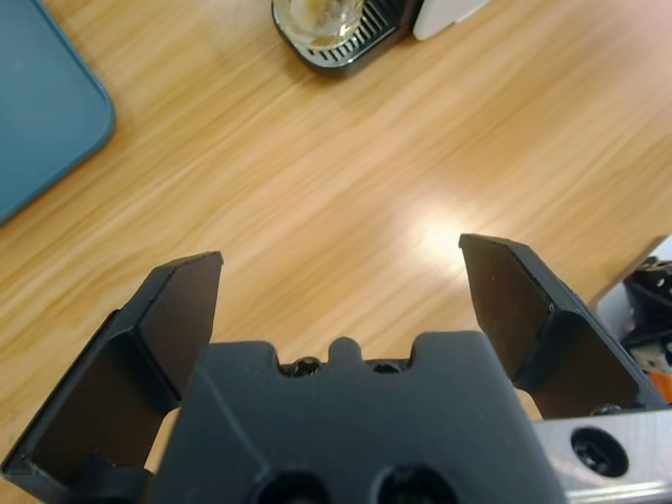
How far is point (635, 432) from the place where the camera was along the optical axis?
0.05 m

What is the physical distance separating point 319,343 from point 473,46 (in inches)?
11.48

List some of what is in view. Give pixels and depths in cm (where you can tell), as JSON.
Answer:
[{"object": "glass", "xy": [318, 16]}, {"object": "teal tray", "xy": [43, 104], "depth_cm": 24.5}]

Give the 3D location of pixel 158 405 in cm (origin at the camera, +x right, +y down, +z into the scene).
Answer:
(-5.2, 3.7, 8.7)

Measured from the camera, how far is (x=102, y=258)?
0.25m

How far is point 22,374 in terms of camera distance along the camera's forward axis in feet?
0.81

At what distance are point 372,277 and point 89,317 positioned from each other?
23.2 cm

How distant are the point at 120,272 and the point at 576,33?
456 millimetres

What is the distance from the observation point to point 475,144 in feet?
0.89

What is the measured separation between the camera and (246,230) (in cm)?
25.9

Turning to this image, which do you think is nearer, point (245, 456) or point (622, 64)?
point (245, 456)

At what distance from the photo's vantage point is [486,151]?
27.2 cm

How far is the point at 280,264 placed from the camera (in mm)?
260

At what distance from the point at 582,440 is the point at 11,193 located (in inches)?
14.73

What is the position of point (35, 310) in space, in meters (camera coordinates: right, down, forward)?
(-0.249, 0.031, 0.247)

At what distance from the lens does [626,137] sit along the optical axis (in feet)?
0.92

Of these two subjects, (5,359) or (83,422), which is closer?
(83,422)
